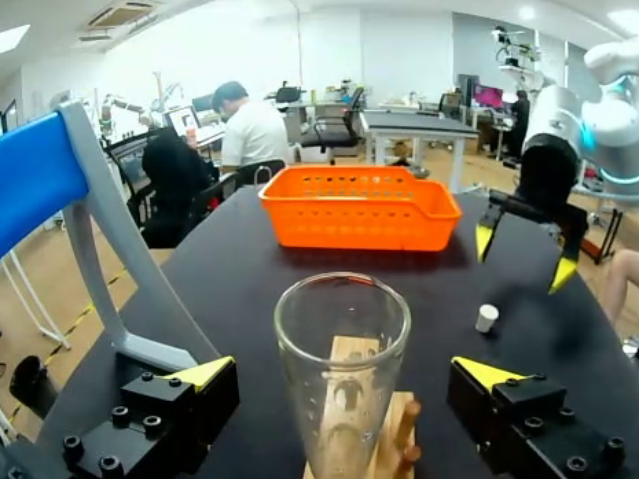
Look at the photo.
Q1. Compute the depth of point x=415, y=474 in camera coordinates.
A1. Around 16.4cm.

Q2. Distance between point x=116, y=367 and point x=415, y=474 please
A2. Roughly 33.4cm in a straight line.

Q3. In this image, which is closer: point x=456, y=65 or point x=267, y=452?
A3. Point x=267, y=452.

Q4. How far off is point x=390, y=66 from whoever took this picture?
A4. About 424.6cm from the camera.

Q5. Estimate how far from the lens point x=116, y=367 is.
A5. Roughly 26.0cm.

